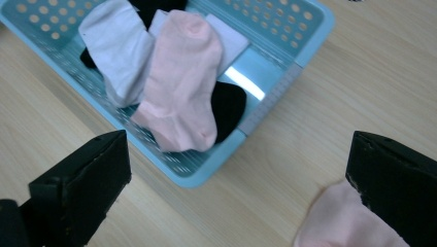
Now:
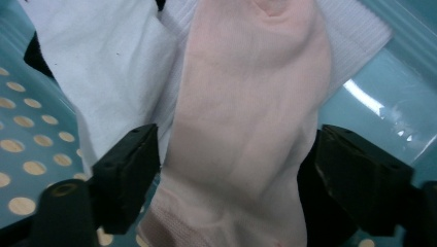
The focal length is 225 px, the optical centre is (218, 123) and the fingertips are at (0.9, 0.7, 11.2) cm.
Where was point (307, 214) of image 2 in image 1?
[216, 119]
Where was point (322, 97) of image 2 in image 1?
[216, 63]
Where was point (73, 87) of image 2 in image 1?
[104, 65]
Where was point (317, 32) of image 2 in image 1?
[214, 39]
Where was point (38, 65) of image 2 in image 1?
[86, 60]
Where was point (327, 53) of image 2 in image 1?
[219, 47]
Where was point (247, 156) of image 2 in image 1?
[182, 84]
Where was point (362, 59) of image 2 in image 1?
[237, 51]
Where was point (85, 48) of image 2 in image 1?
[111, 49]
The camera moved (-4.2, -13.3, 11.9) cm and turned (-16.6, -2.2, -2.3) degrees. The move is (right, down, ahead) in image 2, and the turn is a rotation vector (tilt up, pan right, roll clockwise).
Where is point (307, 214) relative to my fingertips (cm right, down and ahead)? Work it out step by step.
In image 1: (216, 119)
Lens distortion: small
With the camera's turn undone = (216, 119) rotated by (16.6, 2.2, 2.3) degrees = (226, 52)
Disparity in y = 52 - 214 = -162 px
Pixels from centre = 52 - 123 = -71 px
Depth = (focal length · move down - pixels from centre · move ahead) / disparity = (225 · (-13.3) - (-71) · 11.9) / (-162) = (-2992.5 - (-844.9)) / (-162) = -2147.6 / (-162) = 13.3 cm
Right of the camera = (x - centre x) · depth / focal length = (307 - 218) · 13.3 / 225 = 5.3 cm
Down from the camera = (y - centre y) · depth / focal length = (214 - 123) · 13.3 / 225 = 5.4 cm
Offset = (right, down, depth) - fingertips = (5.3, 5.4, 13.3) - (0.9, 0.7, 11.2) = (4.4, 4.7, 2.1) cm
Between the fingers? no
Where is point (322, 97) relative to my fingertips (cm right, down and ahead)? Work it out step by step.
In image 1: (216, 63)
Lens distortion: small
With the camera's turn undone = (216, 63) rotated by (16.6, 2.2, 2.3) degrees = (229, -15)
Disparity in y = -15 - 97 = -112 px
Pixels from centre = -15 - 123 = -138 px
Depth = (focal length · move down - pixels from centre · move ahead) / disparity = (225 · (-13.3) - (-138) · 11.9) / (-112) = (-2992.5 - (-1642.2)) / (-112) = -1350.3 / (-112) = 12.1 cm
Right of the camera = (x - centre x) · depth / focal length = (322 - 218) · 12.1 / 225 = 5.6 cm
Down from the camera = (y - centre y) · depth / focal length = (97 - 123) · 12.1 / 225 = -1.4 cm
Offset = (right, down, depth) - fingertips = (5.6, -1.4, 12.1) - (0.9, 0.7, 11.2) = (4.7, -2.1, 0.9) cm
Between the fingers? maybe
